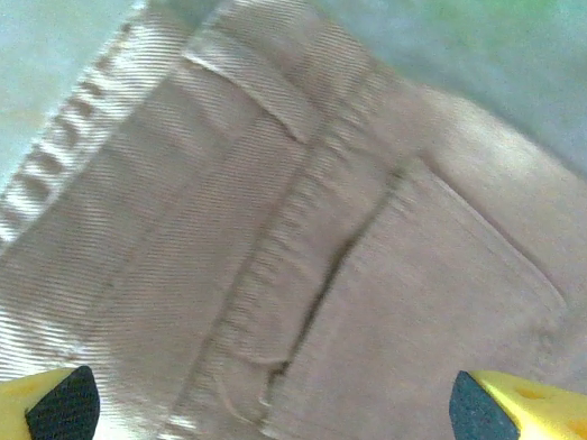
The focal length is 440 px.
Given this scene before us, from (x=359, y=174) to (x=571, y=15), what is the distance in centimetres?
14.6

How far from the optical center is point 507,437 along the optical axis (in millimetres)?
75

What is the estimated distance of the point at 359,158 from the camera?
0.197 meters

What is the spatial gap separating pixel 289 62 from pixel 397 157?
6.5cm

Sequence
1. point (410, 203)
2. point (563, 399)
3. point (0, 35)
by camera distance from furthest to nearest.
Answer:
point (410, 203), point (0, 35), point (563, 399)

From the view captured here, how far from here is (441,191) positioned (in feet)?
0.695

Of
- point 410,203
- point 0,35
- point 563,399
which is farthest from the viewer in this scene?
point 410,203

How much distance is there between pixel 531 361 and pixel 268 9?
21.6cm

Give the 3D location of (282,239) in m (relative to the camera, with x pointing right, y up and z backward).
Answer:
(-0.005, -0.008, -0.176)

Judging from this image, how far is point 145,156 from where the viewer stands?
0.515 ft

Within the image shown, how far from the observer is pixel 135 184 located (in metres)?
0.154

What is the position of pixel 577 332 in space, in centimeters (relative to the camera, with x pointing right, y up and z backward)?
(15.4, -6.1, -24.5)

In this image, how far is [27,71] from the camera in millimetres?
153

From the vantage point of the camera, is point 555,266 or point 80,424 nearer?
point 80,424

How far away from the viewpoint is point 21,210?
154mm

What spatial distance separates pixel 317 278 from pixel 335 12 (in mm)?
114

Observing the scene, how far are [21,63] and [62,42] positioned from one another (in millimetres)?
16

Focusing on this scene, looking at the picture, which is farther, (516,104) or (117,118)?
(516,104)

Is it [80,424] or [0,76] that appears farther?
[0,76]

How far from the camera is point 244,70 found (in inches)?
6.75

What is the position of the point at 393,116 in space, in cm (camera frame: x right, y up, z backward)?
(4.5, 4.7, -20.2)

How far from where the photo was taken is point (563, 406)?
0.245 feet

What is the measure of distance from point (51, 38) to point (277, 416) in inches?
6.59
